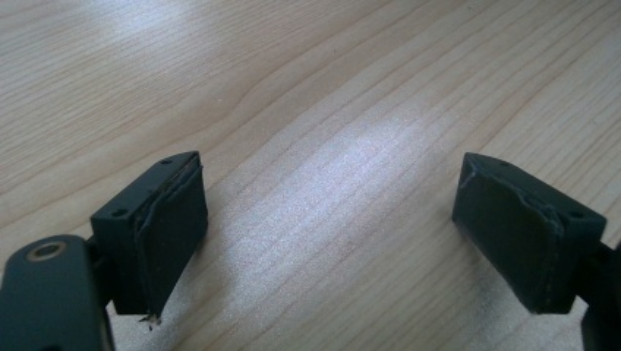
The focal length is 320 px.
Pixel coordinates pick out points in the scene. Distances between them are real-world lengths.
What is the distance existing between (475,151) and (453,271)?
0.150 ft

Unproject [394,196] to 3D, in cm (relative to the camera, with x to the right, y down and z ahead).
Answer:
(2.9, 0.7, 10.9)

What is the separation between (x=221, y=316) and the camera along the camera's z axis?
0.092 metres

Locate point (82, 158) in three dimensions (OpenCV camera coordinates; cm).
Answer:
(-8.0, -0.6, 11.1)

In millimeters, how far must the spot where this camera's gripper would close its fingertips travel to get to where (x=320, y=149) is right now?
14

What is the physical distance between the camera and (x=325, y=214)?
0.346 feet

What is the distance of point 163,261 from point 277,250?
1.66 inches

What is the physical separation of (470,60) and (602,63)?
0.056 metres

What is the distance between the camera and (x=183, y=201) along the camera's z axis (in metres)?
0.070

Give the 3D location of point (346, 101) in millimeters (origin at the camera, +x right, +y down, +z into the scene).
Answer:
(14, -29, 124)

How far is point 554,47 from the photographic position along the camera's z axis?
0.454 ft

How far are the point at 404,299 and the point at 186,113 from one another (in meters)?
0.100

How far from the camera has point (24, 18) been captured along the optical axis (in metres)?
0.138

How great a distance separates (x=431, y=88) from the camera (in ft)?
0.419

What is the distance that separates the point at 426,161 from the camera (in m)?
0.114

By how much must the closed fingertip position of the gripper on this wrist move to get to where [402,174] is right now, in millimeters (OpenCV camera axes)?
(22, -2, 0)

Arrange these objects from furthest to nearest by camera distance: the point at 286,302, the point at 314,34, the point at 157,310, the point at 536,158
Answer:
the point at 314,34, the point at 536,158, the point at 286,302, the point at 157,310

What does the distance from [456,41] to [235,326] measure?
14.2cm

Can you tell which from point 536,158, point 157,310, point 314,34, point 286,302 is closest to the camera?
point 157,310

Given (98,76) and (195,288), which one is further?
(98,76)

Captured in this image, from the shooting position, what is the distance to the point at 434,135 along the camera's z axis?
0.119 metres

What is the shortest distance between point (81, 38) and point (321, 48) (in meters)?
0.103

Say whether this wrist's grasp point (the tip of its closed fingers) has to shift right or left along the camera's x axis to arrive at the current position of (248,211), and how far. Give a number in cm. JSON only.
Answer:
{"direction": "left", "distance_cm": 3.0}

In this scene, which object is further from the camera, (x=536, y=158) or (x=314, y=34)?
(x=314, y=34)

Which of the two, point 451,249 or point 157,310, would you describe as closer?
point 157,310

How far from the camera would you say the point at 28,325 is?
41 mm

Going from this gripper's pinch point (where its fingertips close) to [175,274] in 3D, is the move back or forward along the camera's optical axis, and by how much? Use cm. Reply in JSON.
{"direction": "back", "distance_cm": 4.4}
